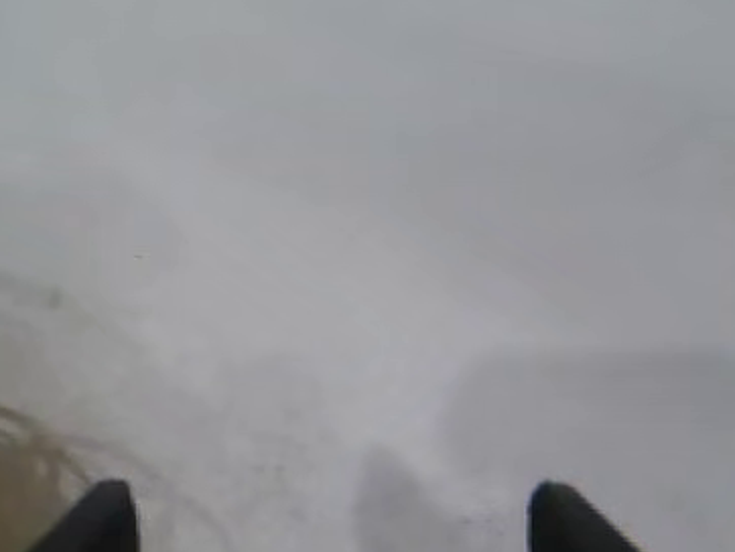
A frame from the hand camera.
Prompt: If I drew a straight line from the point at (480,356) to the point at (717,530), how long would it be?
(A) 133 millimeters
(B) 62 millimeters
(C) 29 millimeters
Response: (B) 62 millimeters

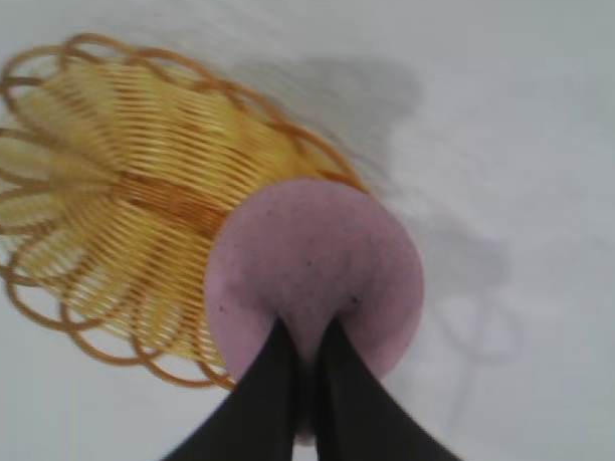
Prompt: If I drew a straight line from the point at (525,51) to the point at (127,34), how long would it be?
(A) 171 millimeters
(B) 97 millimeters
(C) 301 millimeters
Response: (A) 171 millimeters

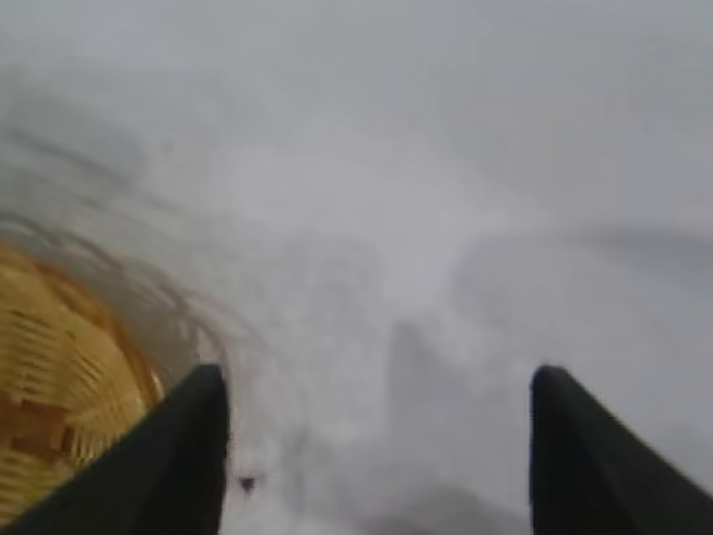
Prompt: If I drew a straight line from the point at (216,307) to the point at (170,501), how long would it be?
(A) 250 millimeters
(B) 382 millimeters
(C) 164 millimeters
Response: (C) 164 millimeters

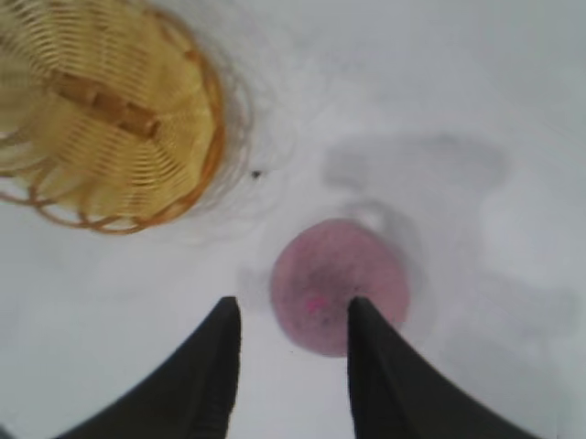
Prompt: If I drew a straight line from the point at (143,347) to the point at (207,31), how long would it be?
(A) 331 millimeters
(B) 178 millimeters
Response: (B) 178 millimeters

